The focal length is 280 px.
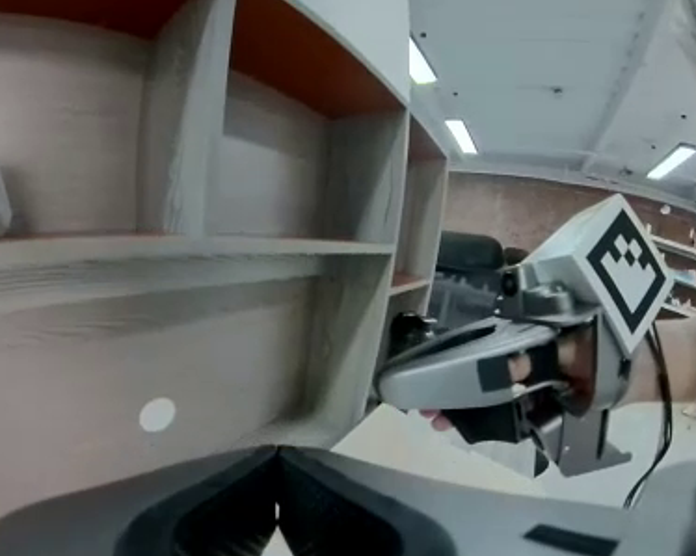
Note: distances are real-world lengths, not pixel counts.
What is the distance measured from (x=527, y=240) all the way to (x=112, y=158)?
5285 millimetres

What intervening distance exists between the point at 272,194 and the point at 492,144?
16.783ft

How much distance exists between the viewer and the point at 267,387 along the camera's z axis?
440 mm

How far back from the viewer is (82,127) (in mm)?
167

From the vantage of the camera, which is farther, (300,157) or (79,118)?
(300,157)

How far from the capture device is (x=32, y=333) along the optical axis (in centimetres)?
14.5

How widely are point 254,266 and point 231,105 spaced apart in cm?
20.7

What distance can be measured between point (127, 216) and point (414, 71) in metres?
2.568

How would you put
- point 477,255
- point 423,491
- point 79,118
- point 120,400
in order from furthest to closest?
point 477,255, point 120,400, point 79,118, point 423,491

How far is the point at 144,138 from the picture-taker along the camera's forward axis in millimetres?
209

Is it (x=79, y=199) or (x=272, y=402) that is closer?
(x=79, y=199)

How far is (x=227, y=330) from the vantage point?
0.350m

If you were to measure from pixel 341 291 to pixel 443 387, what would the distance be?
0.334m

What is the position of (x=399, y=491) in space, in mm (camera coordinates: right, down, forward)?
(16, 55, 63)

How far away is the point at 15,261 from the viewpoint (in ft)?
0.235

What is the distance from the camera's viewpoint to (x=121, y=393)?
8.94 inches

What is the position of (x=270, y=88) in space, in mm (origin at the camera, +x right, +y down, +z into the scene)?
(-92, -263, 343)

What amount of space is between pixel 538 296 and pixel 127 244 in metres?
0.244

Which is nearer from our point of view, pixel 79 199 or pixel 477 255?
pixel 79 199

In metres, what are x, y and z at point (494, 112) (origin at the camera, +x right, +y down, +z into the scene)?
(1.925, -2.100, 3.353)

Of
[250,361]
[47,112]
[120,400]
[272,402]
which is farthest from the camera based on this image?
[272,402]

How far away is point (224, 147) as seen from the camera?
0.985ft

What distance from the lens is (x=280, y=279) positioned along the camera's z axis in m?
0.418
